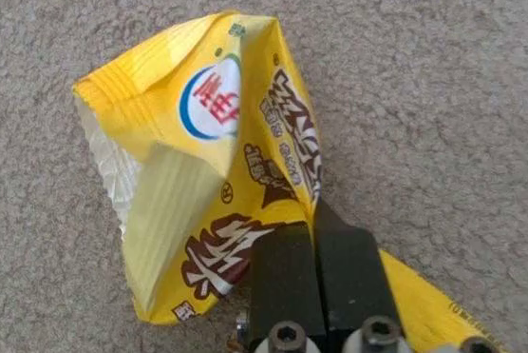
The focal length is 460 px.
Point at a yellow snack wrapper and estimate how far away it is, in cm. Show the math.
Pixel: (201, 127)
Edge pixels: (108, 193), (316, 133)
Size in pixels = sqrt((316 - 108)**2 + (193 - 133)**2) = 216 px
Physical size ~ 5.3 cm
Depth = focal length * physical size / size in pixels = 460 * 5.3 / 216 = 11.3 cm
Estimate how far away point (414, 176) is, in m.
0.13
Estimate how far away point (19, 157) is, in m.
0.14
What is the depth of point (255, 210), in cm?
11.7
